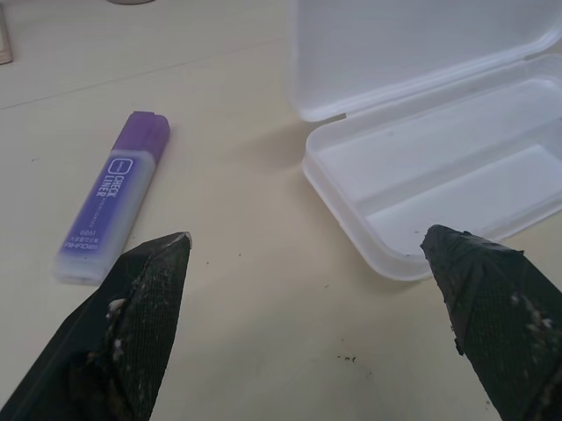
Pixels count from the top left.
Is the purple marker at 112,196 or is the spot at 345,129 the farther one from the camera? The spot at 345,129
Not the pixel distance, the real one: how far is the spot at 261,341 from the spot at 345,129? About 128 mm
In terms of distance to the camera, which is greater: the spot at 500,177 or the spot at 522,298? The spot at 500,177
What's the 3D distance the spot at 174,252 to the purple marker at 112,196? About 105 mm
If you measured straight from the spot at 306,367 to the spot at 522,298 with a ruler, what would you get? About 90 mm
